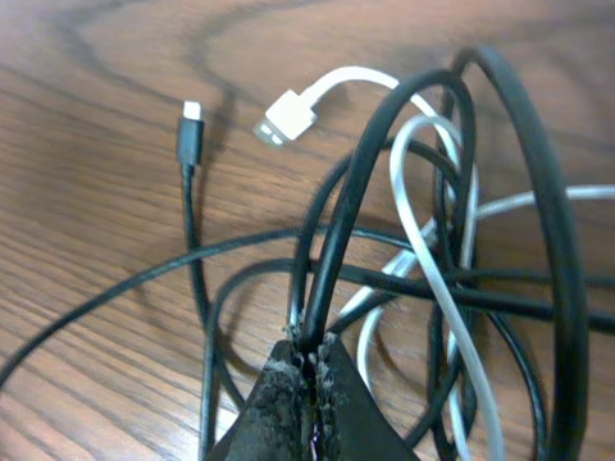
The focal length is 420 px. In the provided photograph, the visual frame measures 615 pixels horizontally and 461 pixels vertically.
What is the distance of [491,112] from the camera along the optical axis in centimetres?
17.5

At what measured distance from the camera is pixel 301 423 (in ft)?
0.217

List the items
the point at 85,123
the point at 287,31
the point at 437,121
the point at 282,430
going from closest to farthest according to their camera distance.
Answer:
the point at 282,430 < the point at 437,121 < the point at 287,31 < the point at 85,123

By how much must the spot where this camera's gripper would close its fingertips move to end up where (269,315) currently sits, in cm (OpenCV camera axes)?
(-1.5, 0.3, 8.6)

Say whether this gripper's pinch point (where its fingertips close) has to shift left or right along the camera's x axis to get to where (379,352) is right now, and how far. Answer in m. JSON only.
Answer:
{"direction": "right", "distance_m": 0.031}

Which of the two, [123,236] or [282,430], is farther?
[123,236]

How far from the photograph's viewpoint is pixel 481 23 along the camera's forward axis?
18.2 cm

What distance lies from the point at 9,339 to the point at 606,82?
301 mm

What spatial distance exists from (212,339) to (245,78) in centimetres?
12.7

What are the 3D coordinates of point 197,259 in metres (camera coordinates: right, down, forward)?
(-0.051, 0.013, 0.192)

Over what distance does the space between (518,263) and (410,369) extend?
5.9cm

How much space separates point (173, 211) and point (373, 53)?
121 millimetres

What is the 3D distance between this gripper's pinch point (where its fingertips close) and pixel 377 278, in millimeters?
67

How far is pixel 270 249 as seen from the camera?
0.187m

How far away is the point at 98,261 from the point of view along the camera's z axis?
0.208m

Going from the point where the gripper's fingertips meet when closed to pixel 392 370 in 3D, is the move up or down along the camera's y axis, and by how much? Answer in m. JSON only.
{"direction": "down", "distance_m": 0.021}

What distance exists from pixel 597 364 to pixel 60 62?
30.3cm

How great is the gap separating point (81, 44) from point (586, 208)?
27.1 centimetres

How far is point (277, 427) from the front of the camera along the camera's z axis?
0.205ft

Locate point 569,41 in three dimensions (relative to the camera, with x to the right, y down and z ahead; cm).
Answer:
(10.8, -7.8, 17.2)

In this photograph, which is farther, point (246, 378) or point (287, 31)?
point (287, 31)

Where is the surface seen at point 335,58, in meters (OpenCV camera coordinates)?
(0.013, -0.082, 0.197)

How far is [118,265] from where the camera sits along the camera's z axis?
20.5 cm

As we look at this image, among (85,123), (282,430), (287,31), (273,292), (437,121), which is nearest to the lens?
(282,430)

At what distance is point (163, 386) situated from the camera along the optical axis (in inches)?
7.37

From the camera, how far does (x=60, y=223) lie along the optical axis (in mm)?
218

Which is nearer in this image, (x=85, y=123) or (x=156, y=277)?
(x=156, y=277)
